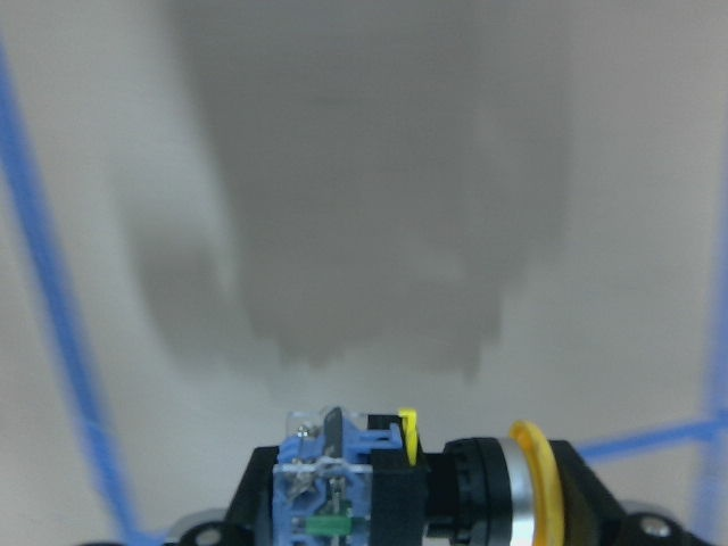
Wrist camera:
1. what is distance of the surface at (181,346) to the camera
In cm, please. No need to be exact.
20 cm.
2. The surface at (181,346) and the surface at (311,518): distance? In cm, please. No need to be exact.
10 cm.
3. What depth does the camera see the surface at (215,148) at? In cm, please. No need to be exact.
18 cm.
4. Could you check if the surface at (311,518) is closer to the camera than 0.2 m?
Yes.
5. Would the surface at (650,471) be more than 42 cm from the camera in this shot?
No.
